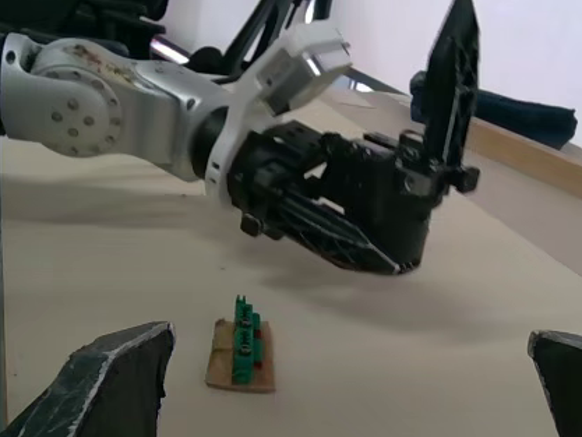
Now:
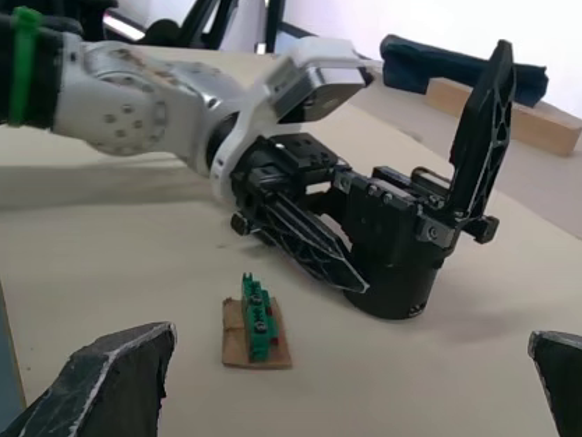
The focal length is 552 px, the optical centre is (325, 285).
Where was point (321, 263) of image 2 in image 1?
moved
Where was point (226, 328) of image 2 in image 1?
[214, 349]
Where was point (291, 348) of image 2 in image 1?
[276, 371]
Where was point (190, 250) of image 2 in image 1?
[191, 270]
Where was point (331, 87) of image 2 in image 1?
moved
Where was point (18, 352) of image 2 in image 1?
[8, 357]
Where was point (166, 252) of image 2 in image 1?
[168, 270]
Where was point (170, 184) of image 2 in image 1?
[183, 205]
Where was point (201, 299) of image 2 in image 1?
[194, 318]
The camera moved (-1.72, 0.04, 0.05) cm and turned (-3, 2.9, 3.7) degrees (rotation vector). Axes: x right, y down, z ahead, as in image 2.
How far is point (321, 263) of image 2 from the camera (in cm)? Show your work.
Match in image 1: it moved, so can't triangulate
Estimated depth ≈ 28.4 cm
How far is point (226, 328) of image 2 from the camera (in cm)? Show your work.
Match in image 1: (214, 349)
Lens distortion: small
With the camera's turn undone = (214, 349) rotated by (3, -2.9, -3.7) degrees = (189, 328)
Parallax in x = 189 − 226 = -37 px
Pixels from centre = 189 − 325 = -136 px
Depth = (focal length × move right − pixels from centre × move ahead) / parallax = (552 × (-1.72) − (-136) × 0.05) / (-37) = (-949.44 − (-6.8)) / (-37) = -942.64 / (-37) = 25.5 cm
